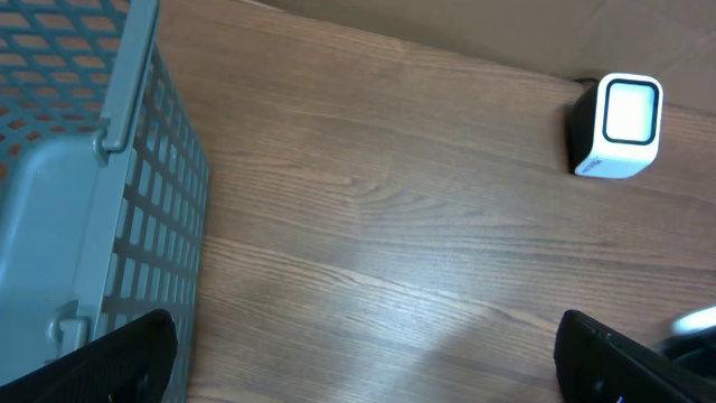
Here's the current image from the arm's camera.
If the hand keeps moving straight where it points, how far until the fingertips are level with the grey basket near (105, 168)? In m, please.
Depth-wise, along the approach, the grey basket near (105, 168) lies in front of the fingers by 0.125 m.
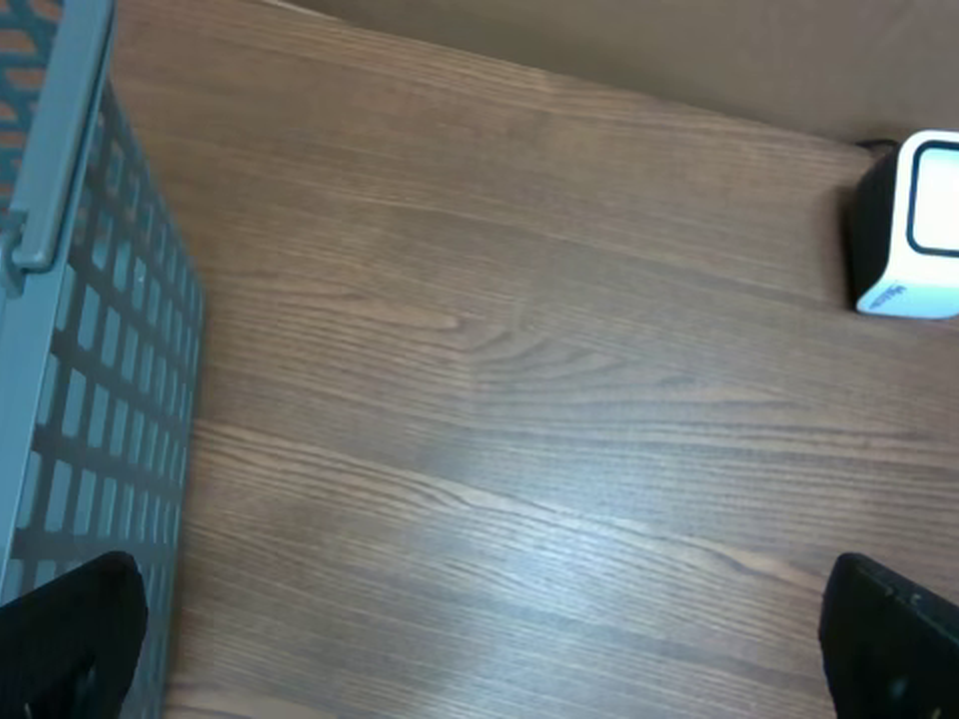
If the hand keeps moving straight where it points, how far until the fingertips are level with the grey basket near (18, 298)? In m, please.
Depth-wise, along the approach, the grey basket near (18, 298) lies in front of the fingers by 0.125 m.
